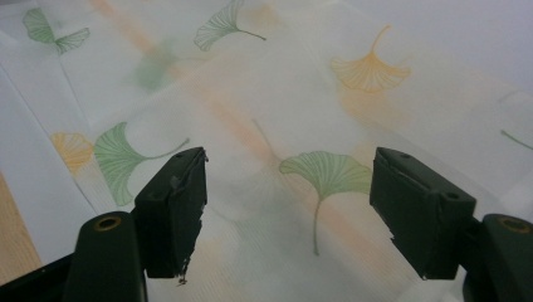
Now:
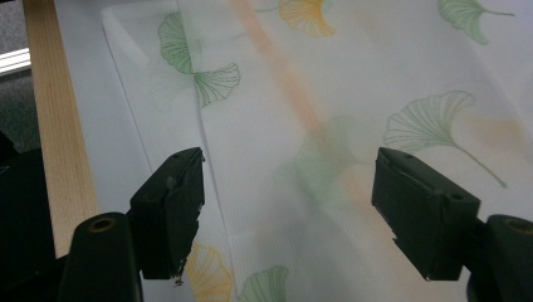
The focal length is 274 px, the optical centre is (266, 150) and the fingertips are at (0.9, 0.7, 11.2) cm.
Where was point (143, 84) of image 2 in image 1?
[18, 62]
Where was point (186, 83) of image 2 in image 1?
[50, 48]
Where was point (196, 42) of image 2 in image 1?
[57, 23]
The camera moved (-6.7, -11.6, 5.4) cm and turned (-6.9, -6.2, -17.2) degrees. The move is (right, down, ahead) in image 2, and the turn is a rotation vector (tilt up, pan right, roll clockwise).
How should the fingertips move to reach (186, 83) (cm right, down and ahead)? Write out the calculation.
Match in image 1: (50, 48)
Lens distortion: small
Without the rotation = (50, 48) rotated by (6.9, 6.2, 17.2) degrees = (125, -38)
Shift in y = -38 - 83 = -121 px
Pixels from centre = -38 - 150 = -188 px
Depth = (focal length × move down - pixels from centre × move ahead) / shift = (274 × (-11.6) - (-188) × 5.4) / (-121) = (-3178.4 - (-1015.2)) / (-121) = -2163.2 / (-121) = 17.9 cm
Right of the camera = (x - centre x) × depth / focal length = (186 - 266) × 17.9 / 274 = -5.2 cm
Down from the camera = (y - centre y) × depth / focal length = (83 - 150) × 17.9 / 274 = -4.4 cm
From the fingertips = (right, down, depth) - fingertips = (-5.2, -4.4, 17.9) - (0.9, 0.7, 11.2) = (-6.1, -5.1, 6.7) cm
Between the fingers? no
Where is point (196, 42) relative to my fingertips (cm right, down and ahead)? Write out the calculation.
Match in image 1: (57, 23)
Lens distortion: small
Without the rotation = (57, 23) rotated by (6.9, 6.2, 17.2) degrees = (137, -63)
Shift in y = -63 - 42 = -105 px
Pixels from centre = -63 - 150 = -213 px
Depth = (focal length × move down - pixels from centre × move ahead) / shift = (274 × (-11.6) - (-213) × 5.4) / (-105) = (-3178.4 - (-1150.2)) / (-105) = -2028.2 / (-105) = 19.3 cm
Right of the camera = (x - centre x) × depth / focal length = (196 - 266) × 19.3 / 274 = -4.9 cm
Down from the camera = (y - centre y) × depth / focal length = (42 - 150) × 19.3 / 274 = -7.6 cm
From the fingertips = (right, down, depth) - fingertips = (-4.9, -7.6, 19.3) - (0.9, 0.7, 11.2) = (-5.8, -8.3, 8.1) cm
Between the fingers? no
